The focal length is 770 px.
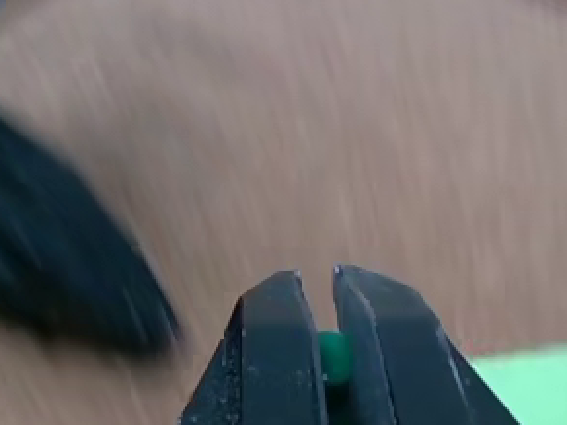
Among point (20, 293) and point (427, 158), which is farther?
point (427, 158)

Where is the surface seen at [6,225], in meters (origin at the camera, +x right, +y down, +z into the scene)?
(-0.055, 0.003, 0.150)

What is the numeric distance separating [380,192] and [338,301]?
99 mm

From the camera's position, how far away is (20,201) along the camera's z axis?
155 millimetres

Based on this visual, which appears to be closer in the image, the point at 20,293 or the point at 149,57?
the point at 20,293

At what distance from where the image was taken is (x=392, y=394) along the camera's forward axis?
7.1 centimetres

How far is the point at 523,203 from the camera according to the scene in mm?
190

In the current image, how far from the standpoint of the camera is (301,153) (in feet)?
0.67

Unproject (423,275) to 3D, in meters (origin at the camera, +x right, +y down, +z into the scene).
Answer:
(0.031, 0.014, 0.172)

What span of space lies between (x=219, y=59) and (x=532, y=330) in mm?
129

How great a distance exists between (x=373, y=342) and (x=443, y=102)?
0.499 ft

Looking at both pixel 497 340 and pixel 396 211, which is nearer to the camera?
pixel 497 340

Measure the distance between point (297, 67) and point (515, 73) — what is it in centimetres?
6.4

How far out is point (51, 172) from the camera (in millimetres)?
164

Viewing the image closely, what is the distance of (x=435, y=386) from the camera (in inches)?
2.83

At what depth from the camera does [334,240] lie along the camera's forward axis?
0.18 meters

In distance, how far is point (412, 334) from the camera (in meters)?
0.08

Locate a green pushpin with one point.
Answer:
(334, 359)
